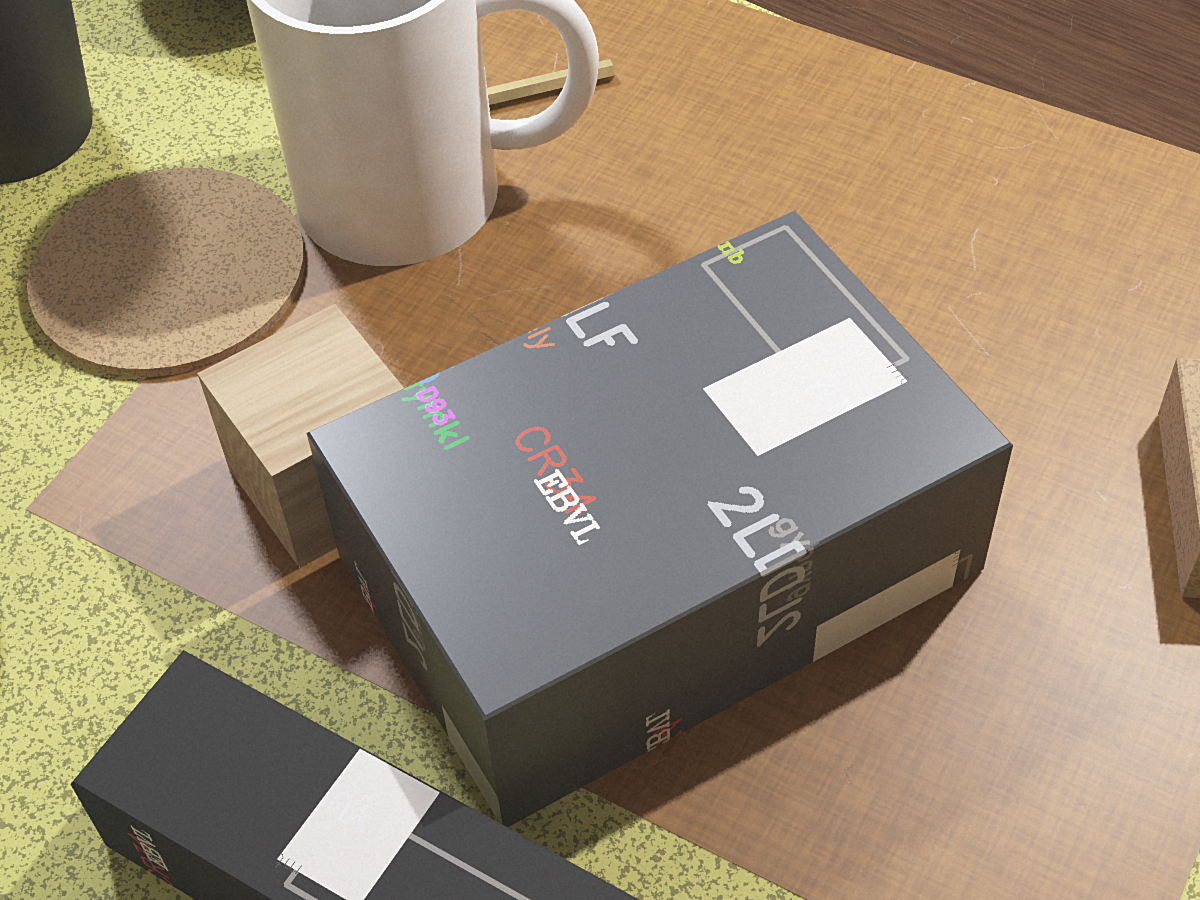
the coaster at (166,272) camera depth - 59.7 centimeters
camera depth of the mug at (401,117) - 55.1 centimeters
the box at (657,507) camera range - 46.2 centimeters
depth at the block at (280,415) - 50.5 centimeters
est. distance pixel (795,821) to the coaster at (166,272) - 27.8 centimeters
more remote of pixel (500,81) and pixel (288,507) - pixel (500,81)
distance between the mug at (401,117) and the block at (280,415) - 10.7 centimeters
